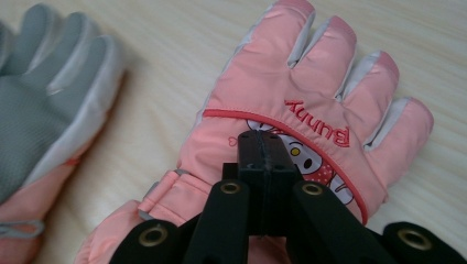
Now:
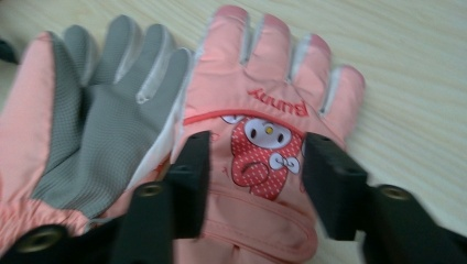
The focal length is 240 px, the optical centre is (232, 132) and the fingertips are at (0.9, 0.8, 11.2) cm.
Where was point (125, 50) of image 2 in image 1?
[41, 40]
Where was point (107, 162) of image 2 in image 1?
[1, 153]
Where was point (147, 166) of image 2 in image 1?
[53, 160]
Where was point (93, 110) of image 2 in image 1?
out of view
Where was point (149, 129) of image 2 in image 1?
[58, 120]
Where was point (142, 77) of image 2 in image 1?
[58, 67]
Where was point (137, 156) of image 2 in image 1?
[39, 149]
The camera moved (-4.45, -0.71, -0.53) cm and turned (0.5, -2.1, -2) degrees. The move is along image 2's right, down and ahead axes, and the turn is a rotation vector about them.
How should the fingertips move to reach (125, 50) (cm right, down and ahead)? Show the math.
Match in image 1: (41, 40)
Lens distortion: small
With the camera's turn undone = (41, 40) rotated by (-0.5, 2.1, 2) degrees = (59, 39)
Disparity in x = 59 - 125 = -66 px
Pixels from centre = 59 - 232 = -173 px
Depth = (focal length * move right - pixels from centre * move ahead) / disparity = (240 * (-4.45) - (-173) * (-0.53)) / (-66) = (-1068 - 91.69) / (-66) = -1159.69 / (-66) = 17.6 cm
Right of the camera ≈ -8.0 cm
Down from the camera ≈ -6.1 cm
From the fingertips = (right, down, depth) - fingertips = (-8.0, -6.1, 17.6) - (0.9, 0.8, 11.2) = (-8.9, -6.9, 6.4) cm
Would closing now pinch that exact spot? no
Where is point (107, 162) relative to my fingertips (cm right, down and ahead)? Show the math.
Match in image 1: (1, 153)
Lens distortion: small
With the camera's turn undone = (1, 153) rotated by (-0.5, 2.1, 2) degrees = (17, 147)
Disparity in x = 17 - 107 = -90 px
Pixels from centre = 17 - 232 = -215 px
Depth = (focal length * move right - pixels from centre * move ahead) / disparity = (240 * (-4.45) - (-215) * (-0.53)) / (-90) = (-1068 - 113.95) / (-90) = -1181.95 / (-90) = 13.1 cm
Right of the camera = (x - centre x) * depth / focal length = (107 - 232) * 13.1 / 240 = -6.8 cm
Down from the camera = (y - centre y) * depth / focal length = (162 - 132) * 13.1 / 240 = 1.6 cm
From the fingertips = (right, down, depth) - fingertips = (-6.8, 1.6, 13.1) - (0.9, 0.8, 11.2) = (-7.7, 0.8, 1.9) cm
Would closing now pinch that exact spot? no
